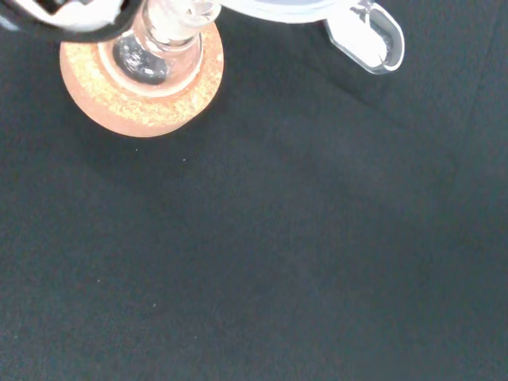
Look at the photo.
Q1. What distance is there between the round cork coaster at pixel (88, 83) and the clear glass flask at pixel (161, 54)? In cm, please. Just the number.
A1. 3.7

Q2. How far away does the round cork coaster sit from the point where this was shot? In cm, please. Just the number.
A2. 23.0

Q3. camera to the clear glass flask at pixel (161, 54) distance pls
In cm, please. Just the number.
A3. 23.2

